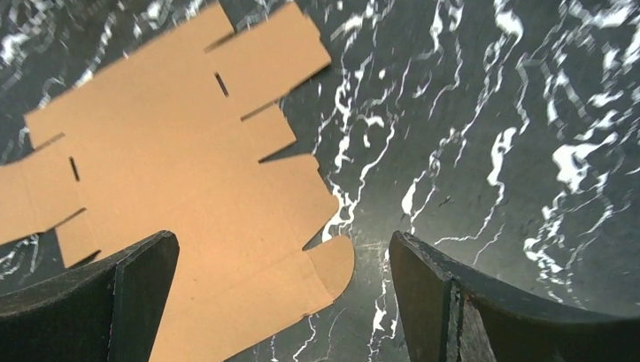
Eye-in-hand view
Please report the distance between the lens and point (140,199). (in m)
Around 0.36 m
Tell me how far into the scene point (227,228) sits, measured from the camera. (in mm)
Around 340 mm
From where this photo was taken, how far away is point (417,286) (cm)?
Around 12 cm
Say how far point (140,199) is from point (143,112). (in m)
Around 0.09 m
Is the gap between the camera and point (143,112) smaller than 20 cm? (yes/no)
No
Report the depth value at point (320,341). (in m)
Around 0.30 m
